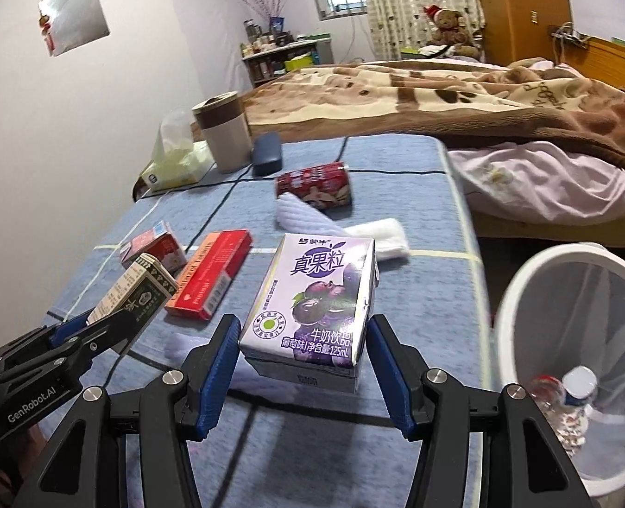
(1) the camera and the point at <183, 132> less than 20 cm apart?
Solution: no
(2) the camera and the point at <222, 13> less than 80 cm apart?
Solution: no
(3) the camera and the purple grape milk carton at <314, 303> less than 6 cm apart?
Solution: no
(4) the camera and the point at <107, 87> less than 70 cm apart?
Solution: no
